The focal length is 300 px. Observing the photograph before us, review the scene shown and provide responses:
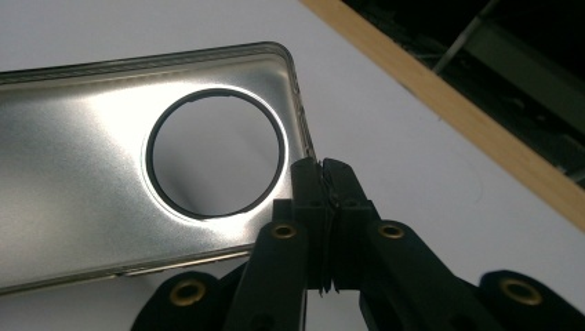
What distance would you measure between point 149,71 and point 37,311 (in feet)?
0.357

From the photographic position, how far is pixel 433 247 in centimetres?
18.9

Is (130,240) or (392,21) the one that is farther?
(392,21)

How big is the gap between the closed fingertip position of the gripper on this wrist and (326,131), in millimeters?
113

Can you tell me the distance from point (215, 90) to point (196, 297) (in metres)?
0.110

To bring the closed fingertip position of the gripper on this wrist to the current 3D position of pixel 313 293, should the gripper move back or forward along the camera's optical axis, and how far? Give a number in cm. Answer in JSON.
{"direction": "forward", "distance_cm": 4.0}

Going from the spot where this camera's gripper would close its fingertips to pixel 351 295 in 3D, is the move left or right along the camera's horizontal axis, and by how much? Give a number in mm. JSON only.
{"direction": "right", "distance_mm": 22}

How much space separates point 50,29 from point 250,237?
0.203 metres

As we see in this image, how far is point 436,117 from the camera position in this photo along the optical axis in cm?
26.9

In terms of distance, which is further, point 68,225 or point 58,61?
point 58,61

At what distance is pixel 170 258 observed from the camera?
125 millimetres

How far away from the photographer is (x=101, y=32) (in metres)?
0.214

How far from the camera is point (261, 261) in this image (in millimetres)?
60

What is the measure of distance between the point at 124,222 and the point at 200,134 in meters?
0.065

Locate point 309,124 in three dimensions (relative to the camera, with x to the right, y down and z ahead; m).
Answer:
(0.013, -0.030, 0.220)

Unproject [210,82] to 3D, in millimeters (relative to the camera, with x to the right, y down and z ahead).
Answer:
(-38, -39, 140)

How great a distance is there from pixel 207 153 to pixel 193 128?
1.6 cm

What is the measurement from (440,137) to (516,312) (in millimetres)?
230

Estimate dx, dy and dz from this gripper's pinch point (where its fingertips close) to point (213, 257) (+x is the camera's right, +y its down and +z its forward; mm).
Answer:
(-42, 33, 15)

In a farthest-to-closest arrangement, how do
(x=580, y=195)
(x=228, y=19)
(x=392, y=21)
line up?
(x=392, y=21), (x=580, y=195), (x=228, y=19)

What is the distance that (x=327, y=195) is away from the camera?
88 millimetres

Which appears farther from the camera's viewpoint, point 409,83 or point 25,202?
point 409,83

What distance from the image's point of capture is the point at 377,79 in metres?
0.277

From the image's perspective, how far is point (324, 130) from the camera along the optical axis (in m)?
0.221

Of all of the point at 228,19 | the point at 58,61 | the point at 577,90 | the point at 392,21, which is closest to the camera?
the point at 58,61

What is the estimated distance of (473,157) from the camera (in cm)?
25.2

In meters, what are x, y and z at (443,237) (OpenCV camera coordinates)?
(0.099, 0.048, 0.195)
